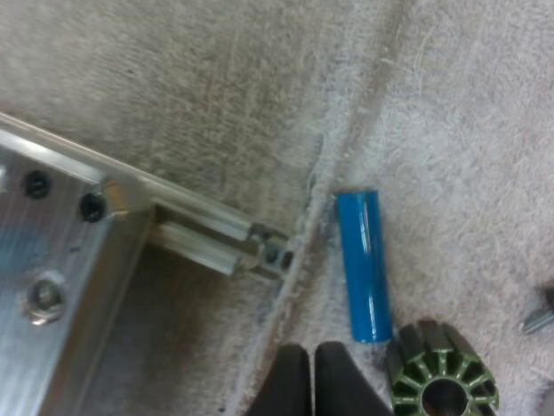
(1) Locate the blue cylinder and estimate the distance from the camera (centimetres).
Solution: (x=364, y=265), 22.9 centimetres
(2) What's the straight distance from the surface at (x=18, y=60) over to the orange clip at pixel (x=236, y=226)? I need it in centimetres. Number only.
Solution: orange clip not visible
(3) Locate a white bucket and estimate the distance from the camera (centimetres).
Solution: not in the image
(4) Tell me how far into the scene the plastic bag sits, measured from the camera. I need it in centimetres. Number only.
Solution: not in this picture
